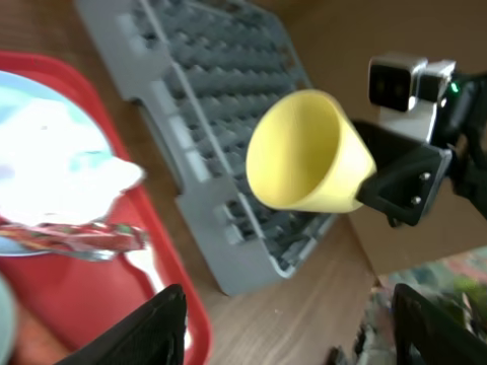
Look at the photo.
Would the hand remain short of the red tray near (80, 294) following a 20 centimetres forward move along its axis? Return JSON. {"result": false}
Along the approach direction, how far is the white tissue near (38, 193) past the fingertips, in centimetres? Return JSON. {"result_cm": 18.5}
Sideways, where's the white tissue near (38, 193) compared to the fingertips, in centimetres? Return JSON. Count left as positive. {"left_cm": 22.5}
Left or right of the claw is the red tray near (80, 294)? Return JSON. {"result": "left"}
